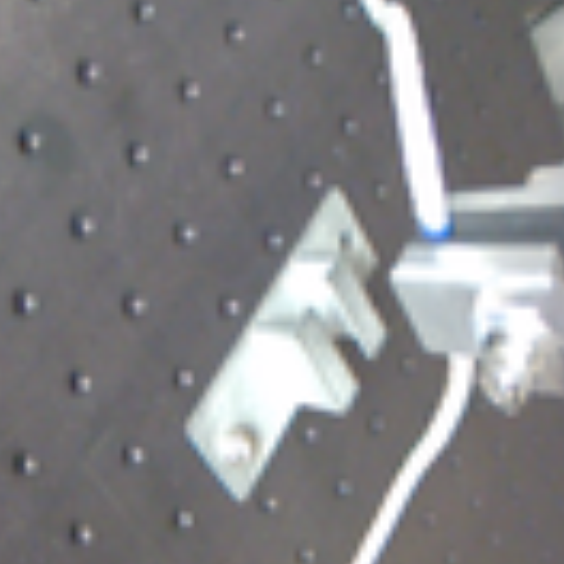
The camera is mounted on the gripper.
For the surface at (240,317) versus the surface at (105,124), the deeper object is the surface at (240,317).
In this image, the depth of the surface at (323,41) is roughly 25.6 centimeters.
Between the surface at (291,22) and the surface at (3,189), the one that lies farther from the camera is the surface at (291,22).
The z-distance from the camera to the surface at (304,330) is 21.7 centimeters.
The depth of the surface at (182,131) is 21.9 centimeters.
The real-world distance between the surface at (240,317) and the surface at (323,41) is approximately 8.8 centimeters.
